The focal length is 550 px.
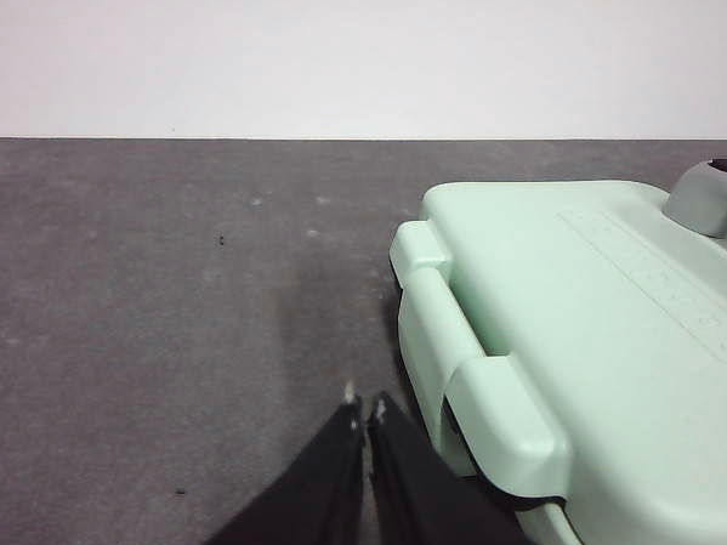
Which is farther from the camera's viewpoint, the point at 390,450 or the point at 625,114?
the point at 625,114

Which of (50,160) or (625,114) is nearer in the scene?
(50,160)

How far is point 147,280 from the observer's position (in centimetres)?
39.6

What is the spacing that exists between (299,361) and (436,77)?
497 mm

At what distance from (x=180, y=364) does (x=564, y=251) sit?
0.725 ft

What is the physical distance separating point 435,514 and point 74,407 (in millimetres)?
270

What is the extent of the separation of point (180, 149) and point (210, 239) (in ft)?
0.783

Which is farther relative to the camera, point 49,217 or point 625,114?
point 625,114

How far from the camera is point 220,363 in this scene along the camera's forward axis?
323 millimetres

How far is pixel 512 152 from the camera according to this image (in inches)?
27.48

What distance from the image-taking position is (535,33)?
27.41 inches

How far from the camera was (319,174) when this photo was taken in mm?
602

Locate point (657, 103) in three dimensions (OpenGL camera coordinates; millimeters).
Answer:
(406, 233, -766)

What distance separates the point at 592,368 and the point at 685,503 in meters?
0.054

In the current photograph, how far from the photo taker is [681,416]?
6.96 inches

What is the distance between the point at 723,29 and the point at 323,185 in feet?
1.927

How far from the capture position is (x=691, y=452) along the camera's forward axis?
165mm

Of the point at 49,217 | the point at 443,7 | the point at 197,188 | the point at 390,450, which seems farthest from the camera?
the point at 443,7

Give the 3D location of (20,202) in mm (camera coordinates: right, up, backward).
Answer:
(-306, 63, -498)

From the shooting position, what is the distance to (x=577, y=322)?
0.221m

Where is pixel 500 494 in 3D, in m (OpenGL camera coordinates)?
(0.046, -0.075, -0.186)

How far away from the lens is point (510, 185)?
1.148 feet

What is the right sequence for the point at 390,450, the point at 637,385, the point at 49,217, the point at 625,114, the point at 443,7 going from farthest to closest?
the point at 625,114
the point at 443,7
the point at 49,217
the point at 637,385
the point at 390,450
